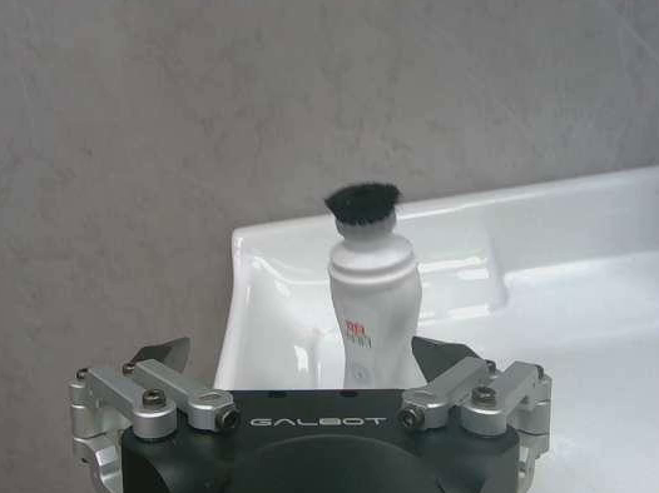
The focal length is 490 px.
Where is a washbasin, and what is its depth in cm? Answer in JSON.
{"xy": [575, 290], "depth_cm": 37.3}
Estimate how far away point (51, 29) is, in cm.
37.4
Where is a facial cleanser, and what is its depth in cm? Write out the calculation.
Location: (371, 304)
Opposite edges: (331, 290), (420, 282)
Apparent size = sqrt((420 - 331)**2 + (290 - 282)**2) = 89 px
Physical size ~ 3.7 cm
Depth = focal length * physical size / apparent size = 490 * 3.7 / 89 = 20.4 cm
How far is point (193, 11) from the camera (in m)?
0.368
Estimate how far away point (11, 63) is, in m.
0.383
